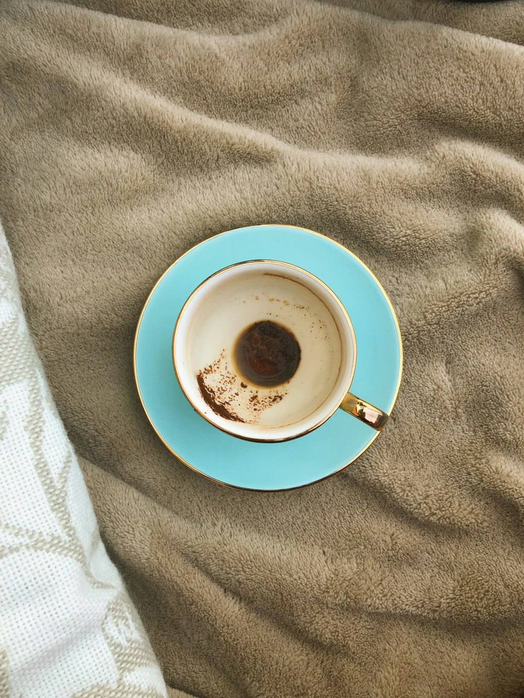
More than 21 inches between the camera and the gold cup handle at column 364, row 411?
no
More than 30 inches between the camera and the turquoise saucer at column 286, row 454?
no
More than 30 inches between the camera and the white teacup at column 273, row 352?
no
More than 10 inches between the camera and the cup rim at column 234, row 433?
yes
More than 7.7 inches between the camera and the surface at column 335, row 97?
yes
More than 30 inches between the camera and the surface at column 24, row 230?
no
